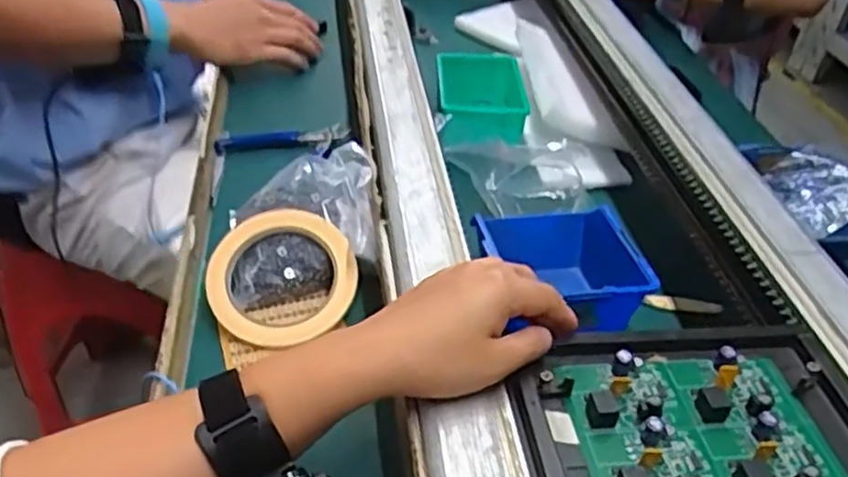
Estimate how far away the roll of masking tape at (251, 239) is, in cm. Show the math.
Opposite edges: (204, 279), (358, 279)
Actual size ~ 11.0 cm
Apparent size = 358 - 204 = 154 px
Focal length ~ 720 px
Depth = focal length * actual size / apparent size = 720 * 11.0 / 154 = 51.4 cm
